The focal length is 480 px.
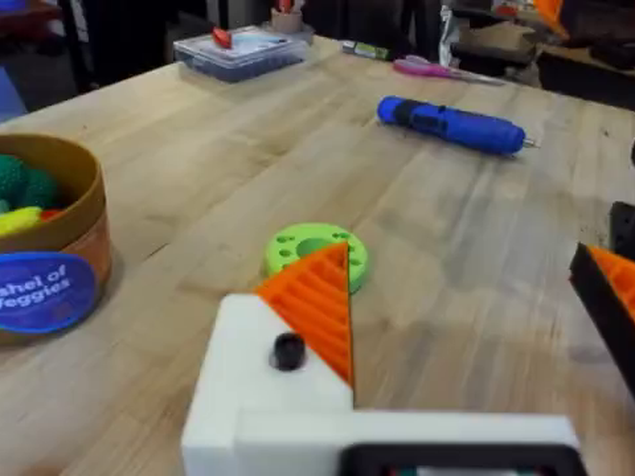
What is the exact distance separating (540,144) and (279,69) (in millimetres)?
449

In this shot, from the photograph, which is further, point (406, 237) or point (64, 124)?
point (64, 124)

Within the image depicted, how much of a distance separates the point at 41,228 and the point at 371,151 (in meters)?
0.417

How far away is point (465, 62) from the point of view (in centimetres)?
143.9

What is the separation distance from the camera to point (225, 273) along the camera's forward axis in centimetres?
41.6

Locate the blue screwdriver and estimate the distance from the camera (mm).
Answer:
(451, 126), 640 mm

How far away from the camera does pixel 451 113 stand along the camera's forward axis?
2.124ft

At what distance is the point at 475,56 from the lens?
1.412 m

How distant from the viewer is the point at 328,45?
0.990 metres

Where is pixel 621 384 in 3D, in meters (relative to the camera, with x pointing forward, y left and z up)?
(0.346, -0.228, -0.110)

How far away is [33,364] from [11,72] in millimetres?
3219

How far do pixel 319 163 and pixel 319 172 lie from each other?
0.023 metres

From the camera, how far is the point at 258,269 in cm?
42.2

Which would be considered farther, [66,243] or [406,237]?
[406,237]

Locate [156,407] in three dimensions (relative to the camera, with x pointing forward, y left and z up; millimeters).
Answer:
(309, 100, -107)

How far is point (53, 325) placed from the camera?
1.118 ft

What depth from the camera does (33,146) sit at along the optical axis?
384mm

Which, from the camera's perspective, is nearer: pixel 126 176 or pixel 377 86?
pixel 126 176
